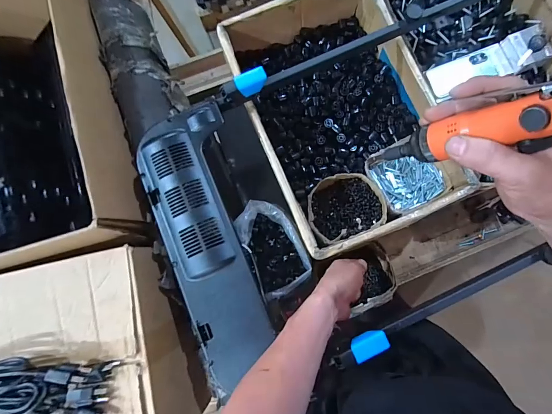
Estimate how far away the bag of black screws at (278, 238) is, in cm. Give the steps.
Edges: (252, 199), (292, 291)
True span ~ 19.1 cm
Span in pixels = sqrt((292 - 252)**2 + (291 - 199)**2) = 100 px
Focal length ~ 310 px
Distance = focal length * true span / span in pixels = 310 * 19.1 / 100 = 59.2 cm
